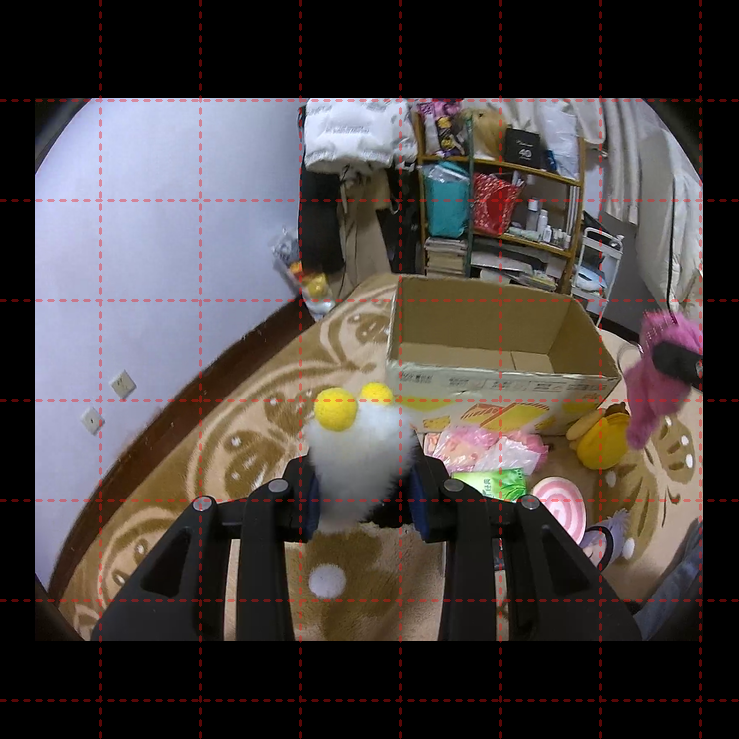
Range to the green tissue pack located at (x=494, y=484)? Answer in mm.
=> 198
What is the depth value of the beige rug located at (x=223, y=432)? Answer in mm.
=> 304
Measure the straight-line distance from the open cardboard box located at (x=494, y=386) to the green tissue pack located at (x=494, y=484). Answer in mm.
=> 92
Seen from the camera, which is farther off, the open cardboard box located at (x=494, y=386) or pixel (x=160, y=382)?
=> pixel (x=160, y=382)
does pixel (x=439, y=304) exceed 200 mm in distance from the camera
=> yes
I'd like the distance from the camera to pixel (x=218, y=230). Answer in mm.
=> 801
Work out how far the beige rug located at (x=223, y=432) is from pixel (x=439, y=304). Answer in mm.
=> 330
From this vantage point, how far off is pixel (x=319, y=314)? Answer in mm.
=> 1255
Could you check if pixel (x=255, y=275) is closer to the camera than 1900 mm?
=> yes
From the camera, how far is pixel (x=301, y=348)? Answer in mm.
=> 422
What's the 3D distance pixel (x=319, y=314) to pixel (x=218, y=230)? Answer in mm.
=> 645
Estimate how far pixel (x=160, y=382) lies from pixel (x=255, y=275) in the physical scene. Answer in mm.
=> 630
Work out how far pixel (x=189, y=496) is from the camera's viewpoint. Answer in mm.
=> 234
